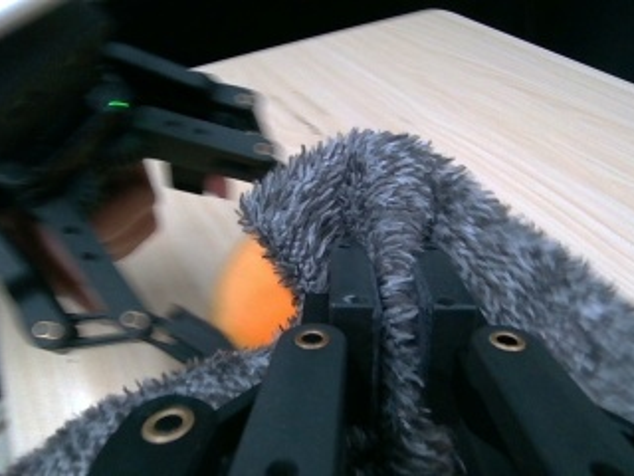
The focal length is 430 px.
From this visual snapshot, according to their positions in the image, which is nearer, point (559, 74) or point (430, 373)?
point (430, 373)

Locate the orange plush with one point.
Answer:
(252,292)

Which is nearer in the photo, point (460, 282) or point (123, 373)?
point (460, 282)

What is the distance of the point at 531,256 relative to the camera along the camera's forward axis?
0.096m

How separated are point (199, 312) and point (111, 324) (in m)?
0.124

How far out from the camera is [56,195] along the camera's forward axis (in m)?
0.140

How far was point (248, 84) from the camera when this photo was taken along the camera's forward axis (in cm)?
46.9

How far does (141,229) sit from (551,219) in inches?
10.56

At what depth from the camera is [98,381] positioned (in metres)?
0.228

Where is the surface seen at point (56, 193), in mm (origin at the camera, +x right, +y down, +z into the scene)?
(-82, -14, 140)

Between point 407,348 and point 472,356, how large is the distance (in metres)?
0.016

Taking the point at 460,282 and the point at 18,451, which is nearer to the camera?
the point at 460,282

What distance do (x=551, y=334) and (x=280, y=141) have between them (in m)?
0.325

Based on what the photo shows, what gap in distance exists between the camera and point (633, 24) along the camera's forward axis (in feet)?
4.110

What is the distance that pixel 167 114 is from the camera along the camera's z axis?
15.6 cm

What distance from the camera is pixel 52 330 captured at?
0.405 feet

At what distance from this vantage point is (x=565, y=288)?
92 mm

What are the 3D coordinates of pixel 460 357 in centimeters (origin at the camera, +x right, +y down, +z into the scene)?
(2.4, 2.0, 7.1)
